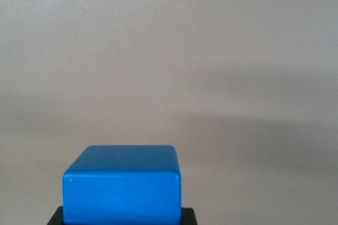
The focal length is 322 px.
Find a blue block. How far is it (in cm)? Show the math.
Position in the image: (122, 216)
Opposite edges: (63, 212), (180, 212)
Apparent size = 180 - 63 = 117 px
Physical size ≈ 5.1 cm
Depth = focal length · physical size / apparent size = 322 · 5.1 / 117 = 14.0 cm
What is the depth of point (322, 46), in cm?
37.5
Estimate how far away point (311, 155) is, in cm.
40.9
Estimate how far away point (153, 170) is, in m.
0.137
